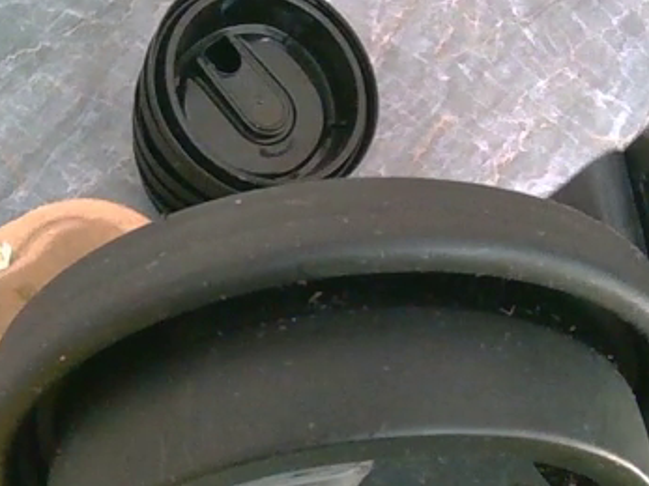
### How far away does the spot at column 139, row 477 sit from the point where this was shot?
6.4 centimetres

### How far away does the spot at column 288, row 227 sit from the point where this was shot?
6.3 centimetres

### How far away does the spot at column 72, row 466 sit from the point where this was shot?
7.1 centimetres

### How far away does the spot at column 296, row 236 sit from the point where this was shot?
6.2 centimetres

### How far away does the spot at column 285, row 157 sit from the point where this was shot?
29.9 centimetres

